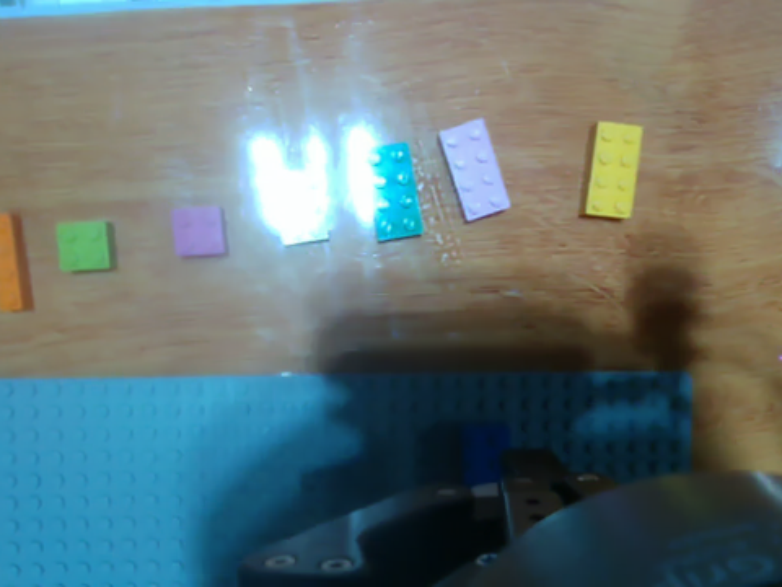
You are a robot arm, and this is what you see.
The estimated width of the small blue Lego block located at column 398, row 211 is 15 mm.
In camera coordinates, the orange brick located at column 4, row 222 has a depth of 243 mm.
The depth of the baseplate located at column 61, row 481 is 256 mm.
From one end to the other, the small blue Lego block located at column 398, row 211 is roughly 32 mm.
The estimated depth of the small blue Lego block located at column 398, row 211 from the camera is 255 mm.
